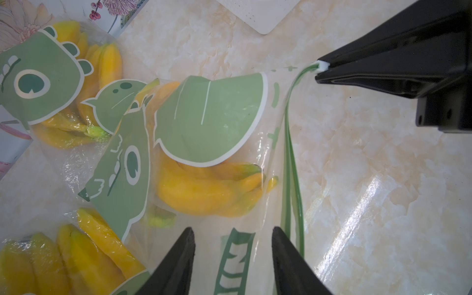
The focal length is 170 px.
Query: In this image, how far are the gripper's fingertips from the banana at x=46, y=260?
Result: 29.0 centimetres.
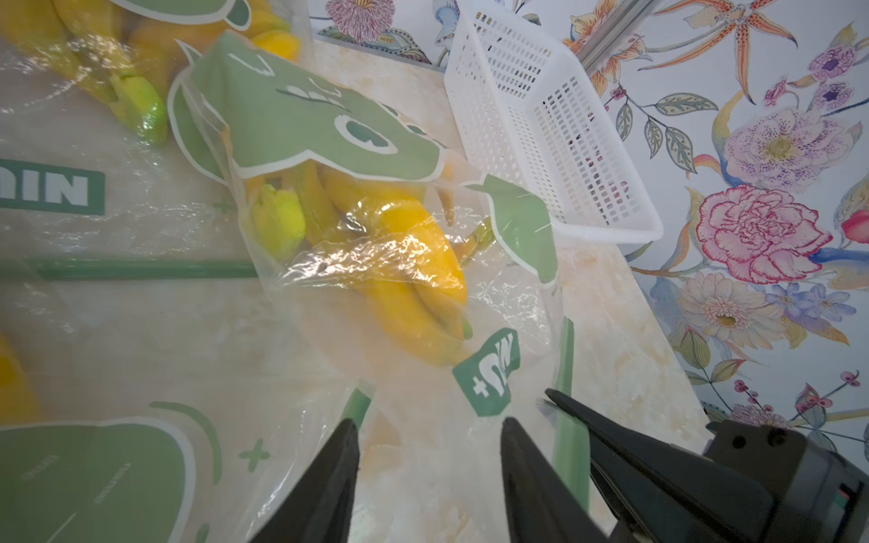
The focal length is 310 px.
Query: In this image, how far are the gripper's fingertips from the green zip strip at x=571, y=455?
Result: 7.3 centimetres.
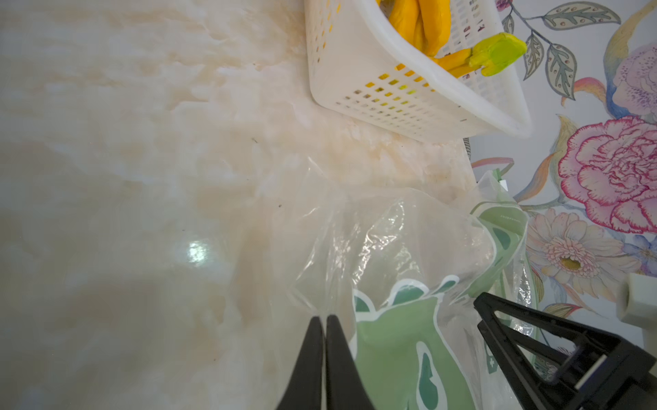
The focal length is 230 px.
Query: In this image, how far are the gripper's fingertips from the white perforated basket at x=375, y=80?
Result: 15.4 centimetres.
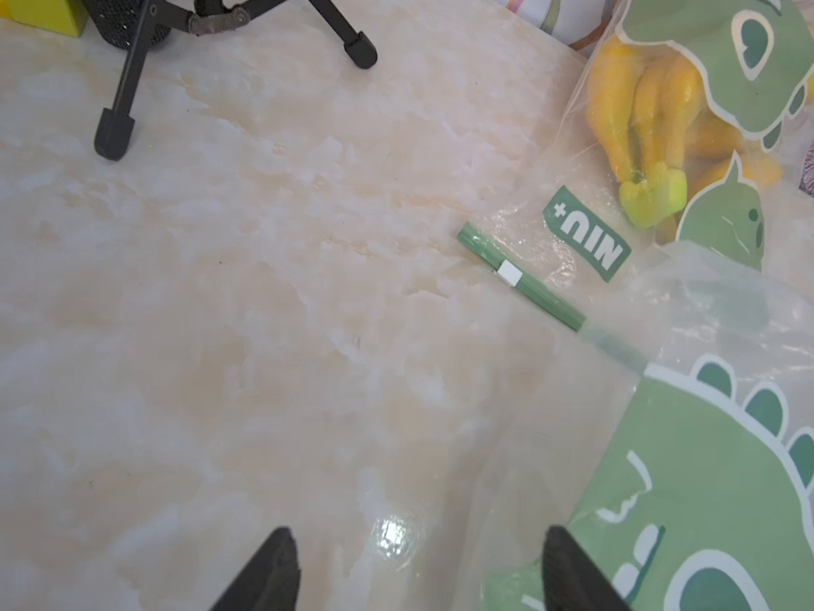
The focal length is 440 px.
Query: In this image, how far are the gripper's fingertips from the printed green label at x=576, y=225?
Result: 22.0 centimetres.
